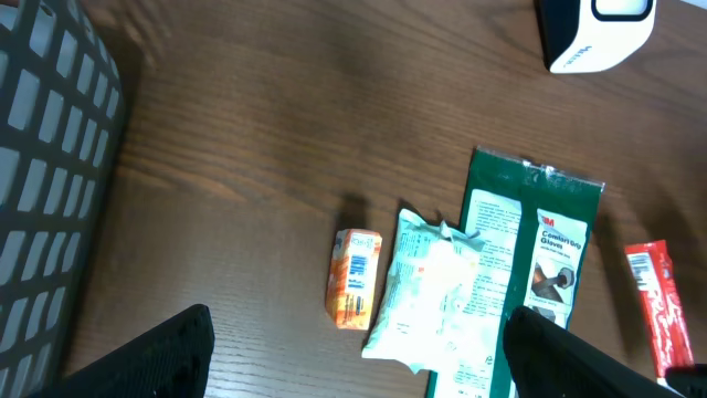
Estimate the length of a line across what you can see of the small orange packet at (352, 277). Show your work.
Physical span ≈ 7.4 cm
Endpoints: (345, 327), (359, 229)
Span in pixels = √((359 - 345)² + (327 - 229)²) = 99 px
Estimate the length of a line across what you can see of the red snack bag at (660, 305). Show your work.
Physical span ≈ 11.0 cm
Endpoints: (645, 243), (676, 366)
Span in pixels = √((676 - 645)² + (366 - 243)²) = 127 px
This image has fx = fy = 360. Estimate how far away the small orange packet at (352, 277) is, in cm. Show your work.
Distance from the camera = focal length × physical span / span in pixels = 360 × 7.4 / 99 = 26.9 cm
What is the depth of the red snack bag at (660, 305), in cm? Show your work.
Distance from the camera = focal length × physical span / span in pixels = 360 × 11.0 / 127 = 31.2 cm
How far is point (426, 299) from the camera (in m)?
0.307
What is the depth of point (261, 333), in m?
0.303
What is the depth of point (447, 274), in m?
0.312
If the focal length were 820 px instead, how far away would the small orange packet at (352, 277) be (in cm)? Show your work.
Distance from the camera = focal length × physical span / span in pixels = 820 × 7.4 / 99 = 61.3 cm
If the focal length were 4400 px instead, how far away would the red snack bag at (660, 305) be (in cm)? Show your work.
Distance from the camera = focal length × physical span / span in pixels = 4400 × 11.0 / 127 = 381.1 cm
